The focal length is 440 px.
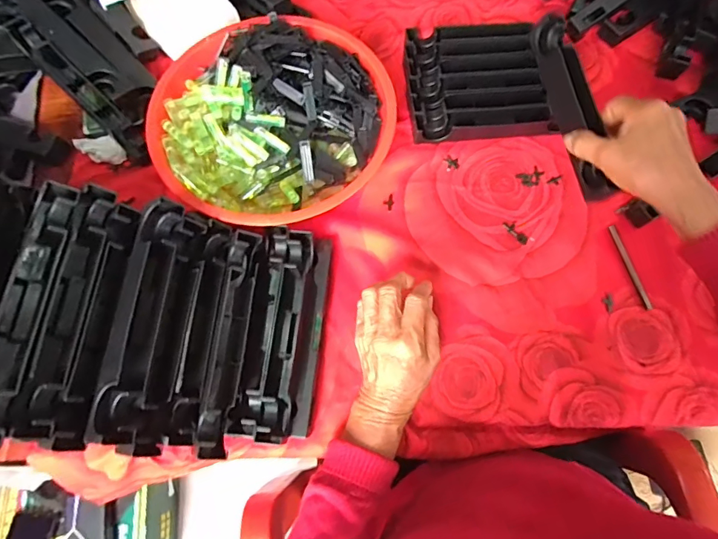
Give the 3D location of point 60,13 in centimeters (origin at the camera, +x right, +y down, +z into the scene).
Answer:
(-34.5, -29.7, 52.3)

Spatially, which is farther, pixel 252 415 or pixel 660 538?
pixel 252 415

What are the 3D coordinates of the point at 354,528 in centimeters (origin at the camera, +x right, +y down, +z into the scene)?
(-0.3, 20.5, 35.6)

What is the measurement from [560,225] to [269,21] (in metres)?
0.40

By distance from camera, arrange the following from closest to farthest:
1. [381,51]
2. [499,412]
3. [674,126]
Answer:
[674,126], [499,412], [381,51]

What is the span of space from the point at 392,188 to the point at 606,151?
0.22 m

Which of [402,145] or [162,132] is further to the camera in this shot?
[402,145]

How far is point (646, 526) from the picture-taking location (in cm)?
26.6

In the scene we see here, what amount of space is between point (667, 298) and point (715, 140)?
219mm

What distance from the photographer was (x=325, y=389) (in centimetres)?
44.5

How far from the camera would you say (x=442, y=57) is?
538 millimetres

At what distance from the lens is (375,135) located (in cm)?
46.2

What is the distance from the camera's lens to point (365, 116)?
46.9 cm

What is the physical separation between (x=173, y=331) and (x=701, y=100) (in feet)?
2.08

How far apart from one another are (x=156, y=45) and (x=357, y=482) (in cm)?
55.1

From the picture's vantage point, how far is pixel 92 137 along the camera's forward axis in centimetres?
54.8

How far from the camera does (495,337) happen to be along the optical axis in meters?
0.46

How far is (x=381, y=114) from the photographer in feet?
1.53

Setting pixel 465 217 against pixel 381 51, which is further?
pixel 381 51

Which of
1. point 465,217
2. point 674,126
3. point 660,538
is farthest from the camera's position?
point 465,217

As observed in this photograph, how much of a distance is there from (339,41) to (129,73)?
249mm

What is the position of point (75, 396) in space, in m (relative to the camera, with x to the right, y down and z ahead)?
(-0.212, 0.095, 0.342)

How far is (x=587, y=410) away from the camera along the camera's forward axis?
0.44m
